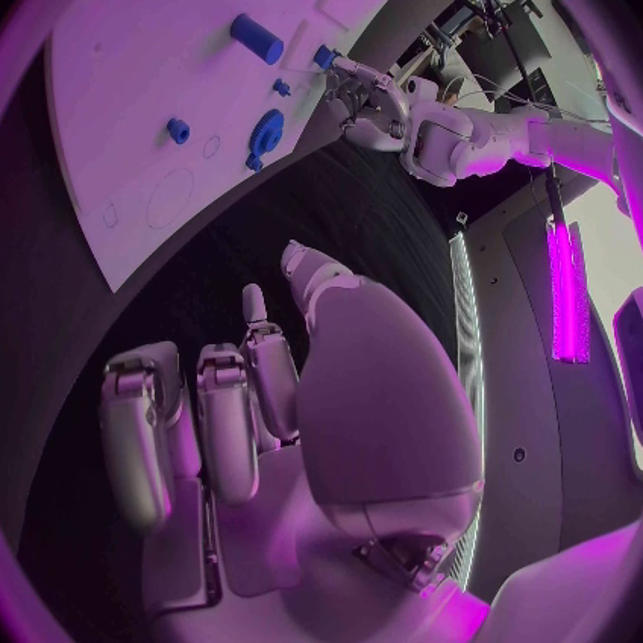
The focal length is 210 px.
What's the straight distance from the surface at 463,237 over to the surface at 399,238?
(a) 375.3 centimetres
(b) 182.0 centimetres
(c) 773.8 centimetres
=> (b)
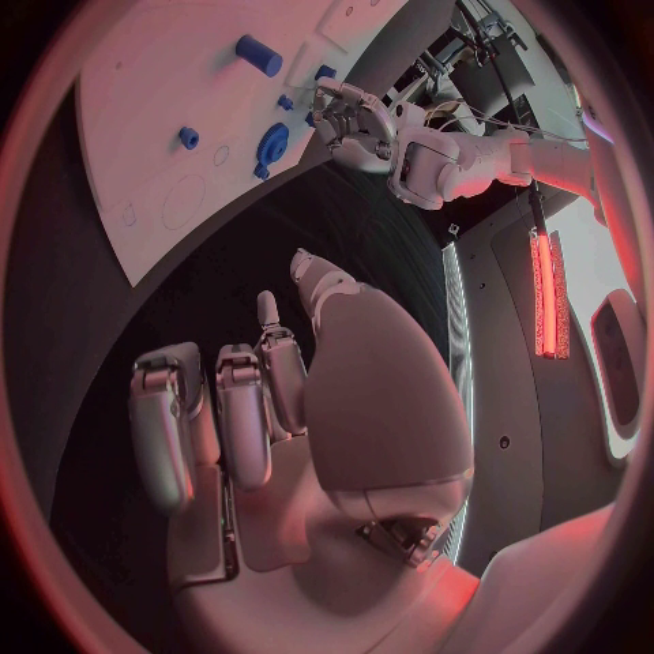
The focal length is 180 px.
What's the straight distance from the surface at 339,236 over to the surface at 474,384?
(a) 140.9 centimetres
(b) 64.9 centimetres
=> (a)
